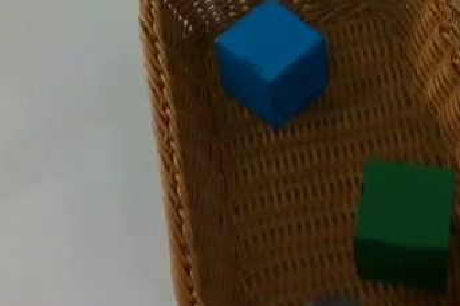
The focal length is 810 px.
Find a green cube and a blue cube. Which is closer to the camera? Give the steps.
Green cube: pixel (407, 200), depth ≈ 42.9 cm
Blue cube: pixel (272, 67), depth ≈ 48.9 cm
Comparison: 42.9 < 48.9
Answer: green cube
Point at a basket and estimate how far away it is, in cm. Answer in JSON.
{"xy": [260, 201], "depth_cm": 49.8}
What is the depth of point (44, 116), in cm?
56.2
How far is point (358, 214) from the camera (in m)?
0.427
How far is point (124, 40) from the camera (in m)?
0.594
